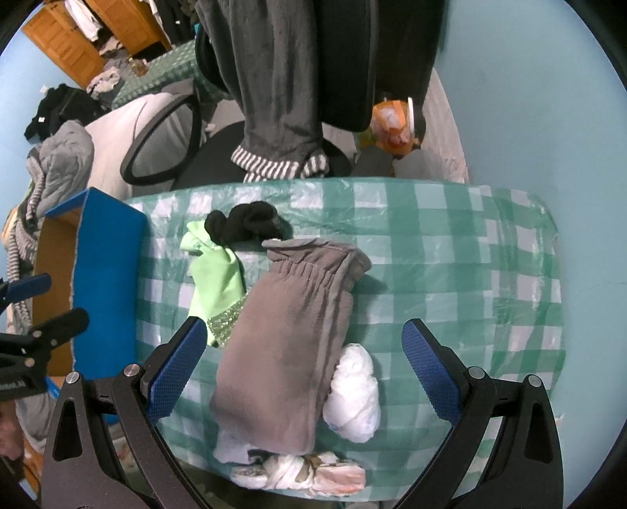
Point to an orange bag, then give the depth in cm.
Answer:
(392, 125), 65.4 cm

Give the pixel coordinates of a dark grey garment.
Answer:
(274, 78)

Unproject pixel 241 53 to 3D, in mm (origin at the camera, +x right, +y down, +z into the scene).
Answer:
(-126, -409, 355)

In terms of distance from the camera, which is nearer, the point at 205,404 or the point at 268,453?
the point at 268,453

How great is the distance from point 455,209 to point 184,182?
620 mm

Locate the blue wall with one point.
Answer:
[549, 117]

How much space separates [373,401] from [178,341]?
0.169m

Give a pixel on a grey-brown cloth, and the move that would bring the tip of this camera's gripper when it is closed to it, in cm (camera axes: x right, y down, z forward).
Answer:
(290, 333), offset (-1.1, 2.2, 4.3)

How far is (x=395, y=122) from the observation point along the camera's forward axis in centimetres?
64.7

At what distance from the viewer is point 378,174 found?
0.326m

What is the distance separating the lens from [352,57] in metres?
0.272

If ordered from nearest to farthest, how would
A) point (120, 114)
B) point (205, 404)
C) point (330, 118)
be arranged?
point (205, 404) < point (330, 118) < point (120, 114)

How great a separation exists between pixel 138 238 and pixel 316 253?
0.272 meters

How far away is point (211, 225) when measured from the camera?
24.4cm

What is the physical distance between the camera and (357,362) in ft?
0.607

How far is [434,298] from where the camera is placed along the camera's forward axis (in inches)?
8.40

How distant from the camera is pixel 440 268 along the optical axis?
0.716 ft

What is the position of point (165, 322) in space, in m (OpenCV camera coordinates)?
(-0.174, 0.088, 0.262)

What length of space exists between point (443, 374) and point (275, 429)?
0.554 ft

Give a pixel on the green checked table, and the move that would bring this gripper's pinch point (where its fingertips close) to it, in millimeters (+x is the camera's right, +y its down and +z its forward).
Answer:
(450, 250), offset (152, -39, 90)

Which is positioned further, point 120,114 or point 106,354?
point 120,114

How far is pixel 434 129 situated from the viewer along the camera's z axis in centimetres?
72.7

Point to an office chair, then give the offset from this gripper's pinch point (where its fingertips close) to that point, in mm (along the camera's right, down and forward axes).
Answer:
[336, 58], offset (53, -356, 170)
